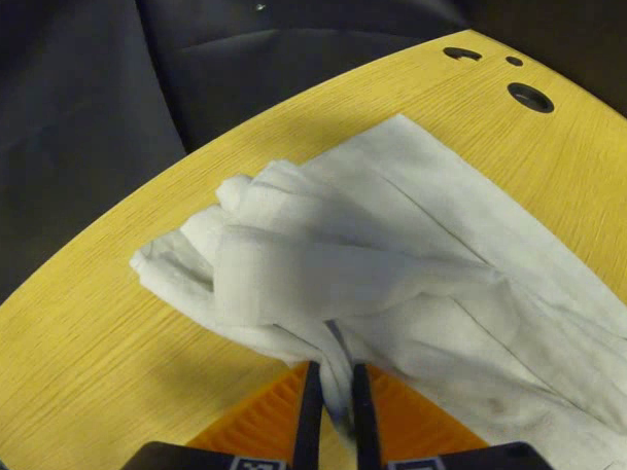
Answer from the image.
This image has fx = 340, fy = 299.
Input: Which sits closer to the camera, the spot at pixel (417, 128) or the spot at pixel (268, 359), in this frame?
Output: The spot at pixel (268, 359)
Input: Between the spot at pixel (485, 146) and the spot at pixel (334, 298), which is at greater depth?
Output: The spot at pixel (485, 146)
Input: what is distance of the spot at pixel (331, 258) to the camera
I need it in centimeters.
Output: Roughly 15.2 centimetres
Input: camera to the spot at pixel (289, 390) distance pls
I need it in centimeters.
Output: Roughly 11.5 centimetres
